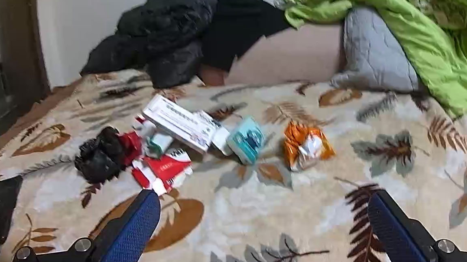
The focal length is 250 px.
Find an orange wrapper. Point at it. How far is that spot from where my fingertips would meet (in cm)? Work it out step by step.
Where the fingertips would meet: at (267, 188), depth: about 12.9 cm
Orange wrapper: at (306, 144), depth: about 34.9 cm
Ahead = object depth - fingertip depth = 34.9 - 12.9 = 22.0 cm
Right of the fingertips: about 5.8 cm
Down from the fingertips: about -0.2 cm
Total distance = sqrt(ahead^2 + right^2 + down^2) = sqrt(22.0^2 + 5.8^2 + (-0.2)^2) = 22.8 cm
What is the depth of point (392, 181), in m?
0.316
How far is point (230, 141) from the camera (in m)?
0.364
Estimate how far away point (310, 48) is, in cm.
76.9
